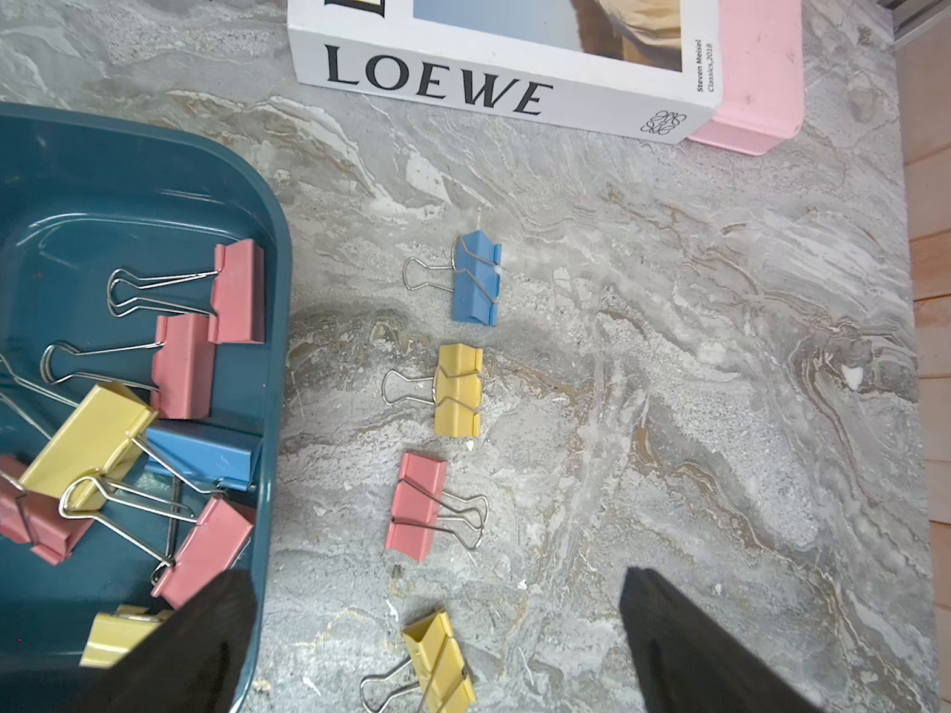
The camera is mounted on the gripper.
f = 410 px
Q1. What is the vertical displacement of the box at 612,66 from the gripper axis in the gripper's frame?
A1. up 12.7cm

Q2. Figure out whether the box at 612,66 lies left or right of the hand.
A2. right

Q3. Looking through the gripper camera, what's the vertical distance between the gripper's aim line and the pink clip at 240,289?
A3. up 2.2cm

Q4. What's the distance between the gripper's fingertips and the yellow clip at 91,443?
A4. roughly 18.7cm

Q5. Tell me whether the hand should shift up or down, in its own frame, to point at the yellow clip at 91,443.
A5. down

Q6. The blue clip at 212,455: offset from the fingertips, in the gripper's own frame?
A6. left 11.8cm; down 4.6cm; forward 10.2cm

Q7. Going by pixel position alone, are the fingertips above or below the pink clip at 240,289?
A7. below

